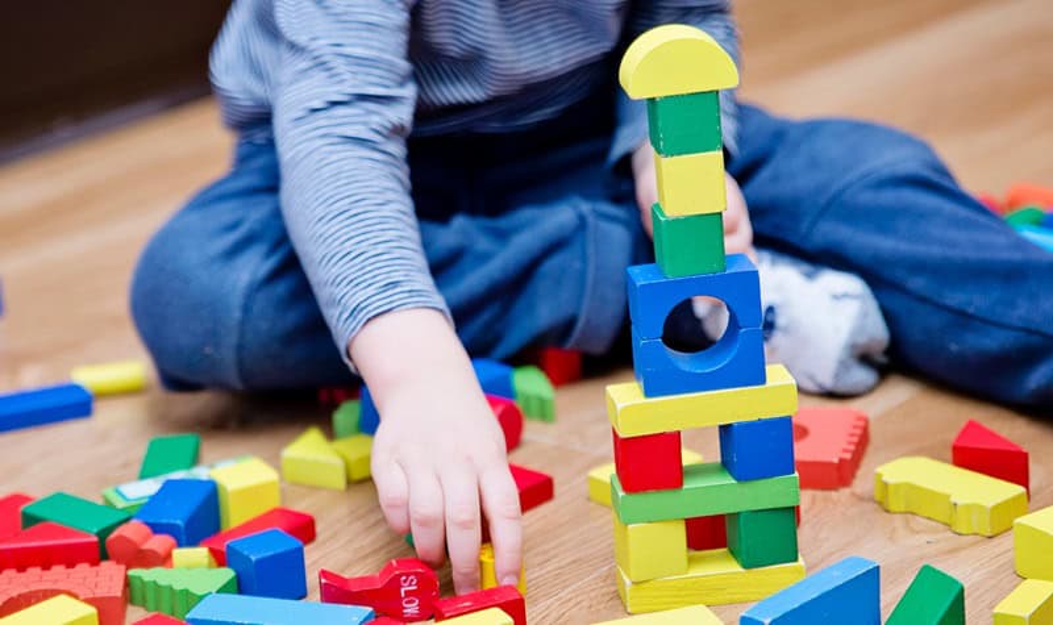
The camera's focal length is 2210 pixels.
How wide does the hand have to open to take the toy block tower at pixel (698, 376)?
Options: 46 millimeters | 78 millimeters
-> 78 millimeters
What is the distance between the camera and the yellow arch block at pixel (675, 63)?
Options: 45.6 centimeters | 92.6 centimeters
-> 92.6 centimeters
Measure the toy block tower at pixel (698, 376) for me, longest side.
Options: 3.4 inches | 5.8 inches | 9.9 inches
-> 9.9 inches
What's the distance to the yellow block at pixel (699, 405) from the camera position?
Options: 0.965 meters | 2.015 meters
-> 0.965 meters
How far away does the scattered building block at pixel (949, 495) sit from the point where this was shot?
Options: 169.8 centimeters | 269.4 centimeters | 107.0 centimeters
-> 107.0 centimeters
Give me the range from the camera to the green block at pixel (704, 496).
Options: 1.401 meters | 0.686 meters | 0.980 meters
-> 0.980 meters
